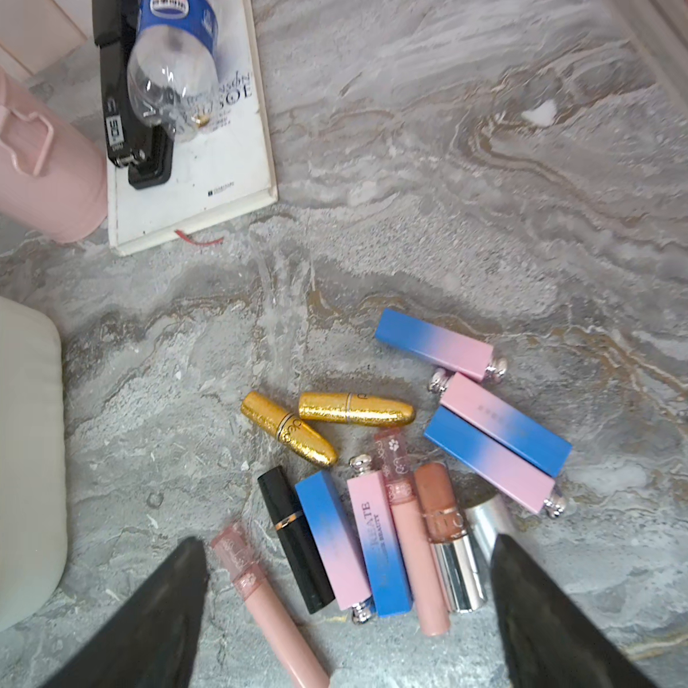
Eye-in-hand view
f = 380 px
**Question:** Estimate how much forward motion is left before the fingertips draw level with the bottle seen at (171, 63). Reply in plain English.
**Answer:** About 26.6 centimetres along the axis.

**Question:** Check whether the lipstick seen at (293, 433) sits less than 7.2 centimetres away from the jaw tips. (Y/N)
**Answer:** N

**Question:** in my own camera frame should I move up or down so I'm pointing straight at the bottle seen at (171, 63)
Reply in plain English.
**Answer:** The answer is up.

**Question:** In the wrist-mounted camera's frame, is an up or a down shift needed to point at the book? Reply in plain English.
**Answer:** Up in the wrist-cam view.

**Question:** Is the gripper more to the left than the book is? (Y/N)
**Answer:** N

**Question:** Robot, how far forward along the gripper's axis is the book from your fingertips? Reply in plain English.
**Answer:** 26.4 centimetres along the approach axis.

**Question:** L/R offset to the bottle seen at (171, 63) from the tips? Reply in plain English.
**Answer:** Best guess: 13.1 centimetres to the left.

